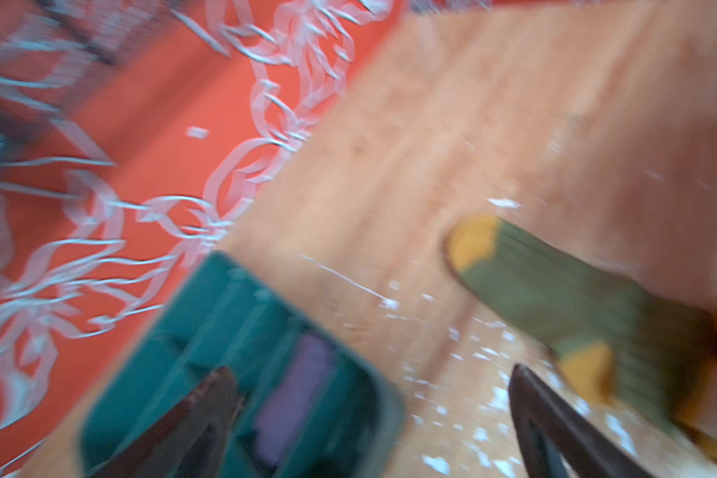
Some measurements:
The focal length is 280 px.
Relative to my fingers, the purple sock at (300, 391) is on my left.
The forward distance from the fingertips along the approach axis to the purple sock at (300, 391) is 98 millimetres.
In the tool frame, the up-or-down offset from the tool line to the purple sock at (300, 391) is 150 millimetres down.
